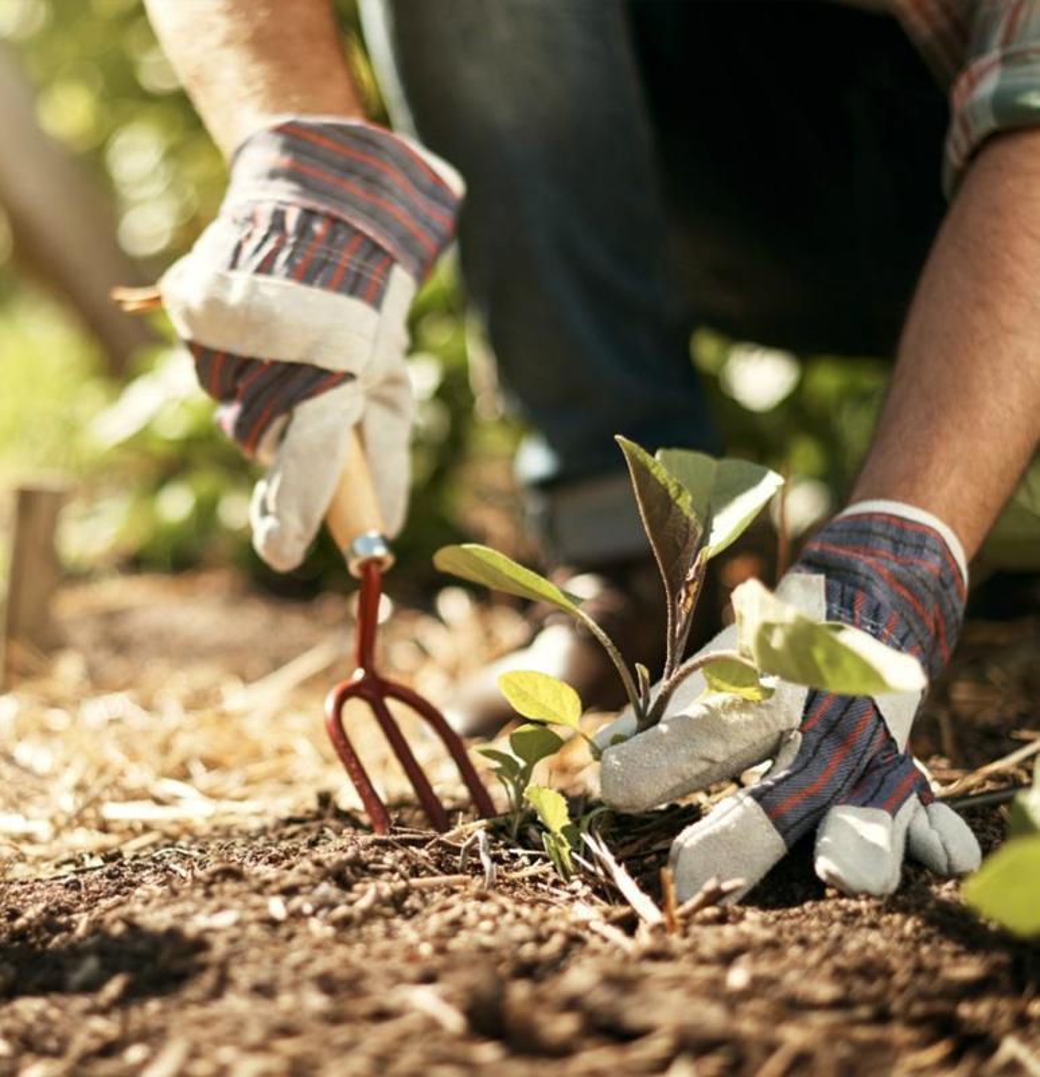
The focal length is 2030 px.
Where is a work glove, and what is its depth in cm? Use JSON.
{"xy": [312, 311], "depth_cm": 93.7}
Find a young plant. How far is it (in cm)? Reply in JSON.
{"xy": [684, 553], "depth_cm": 85.9}
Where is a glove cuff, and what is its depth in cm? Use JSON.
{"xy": [351, 182], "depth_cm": 96.4}
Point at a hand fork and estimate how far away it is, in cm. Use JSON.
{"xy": [366, 679], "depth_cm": 94.9}
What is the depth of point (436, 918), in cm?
79.1
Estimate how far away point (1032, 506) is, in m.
1.11
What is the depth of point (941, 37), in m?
1.03
